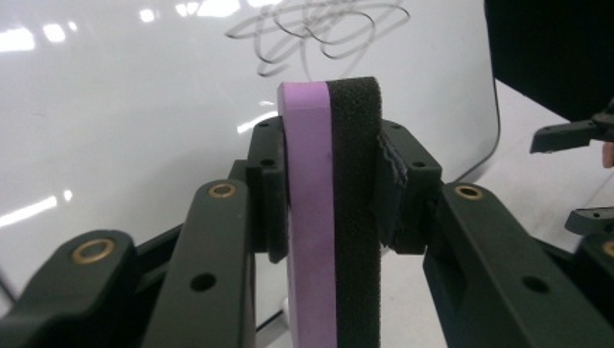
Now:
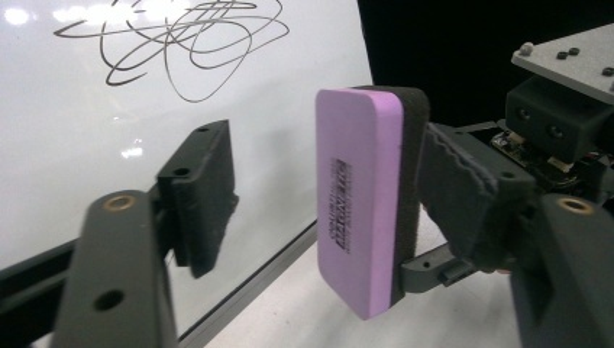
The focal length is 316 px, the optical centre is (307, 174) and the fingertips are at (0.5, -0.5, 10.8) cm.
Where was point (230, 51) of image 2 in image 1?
[355, 41]
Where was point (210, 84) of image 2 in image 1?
[338, 73]
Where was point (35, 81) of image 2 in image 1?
[211, 75]
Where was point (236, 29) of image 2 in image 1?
[362, 19]
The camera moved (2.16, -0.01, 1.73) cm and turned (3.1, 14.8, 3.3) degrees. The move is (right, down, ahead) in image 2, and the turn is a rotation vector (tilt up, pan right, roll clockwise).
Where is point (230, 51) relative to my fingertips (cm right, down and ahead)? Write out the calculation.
Match in image 1: (355, 41)
Lens distortion: small
With the camera's turn undone = (355, 41) rotated by (-3.1, -14.8, -3.3) degrees = (266, 61)
Shift in x = 266 - 230 = 36 px
Pixels from centre = 266 - 307 = -41 px
Depth = (focal length * move right - pixels from centre * move ahead) / shift = (316 * 2.16 - (-41) * 1.73) / 36 = (682.56 - (-70.93)) / 36 = 753.49 / 36 = 20.9 cm
Right of the camera = (x - centre x) * depth / focal length = (230 - 307) * 20.9 / 316 = -5.1 cm
Down from the camera = (y - centre y) * depth / focal length = (51 - 174) * 20.9 / 316 = -8.1 cm
From the fingertips = (right, down, depth) - fingertips = (-5.1, -8.1, 20.9) - (0.5, -0.5, 10.8) = (-5.6, -7.6, 10.1) cm
Is that point where the fingertips would close? no
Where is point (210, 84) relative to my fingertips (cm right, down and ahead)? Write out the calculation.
Match in image 1: (338, 73)
Lens distortion: small
With the camera's turn undone = (338, 73) rotated by (-3.1, -14.8, -3.3) degrees = (251, 91)
Shift in x = 251 - 210 = 41 px
Pixels from centre = 251 - 307 = -56 px
Depth = (focal length * move right - pixels from centre * move ahead) / shift = (316 * 2.16 - (-56) * 1.73) / 41 = (682.56 - (-96.88)) / 41 = 779.44 / 41 = 19.0 cm
Right of the camera = (x - centre x) * depth / focal length = (210 - 307) * 19.0 / 316 = -5.8 cm
Down from the camera = (y - centre y) * depth / focal length = (84 - 174) * 19.0 / 316 = -5.4 cm
From the fingertips = (right, down, depth) - fingertips = (-5.8, -5.4, 19.0) - (0.5, -0.5, 10.8) = (-6.3, -4.9, 8.2) cm
Is that point where the fingertips would close? no
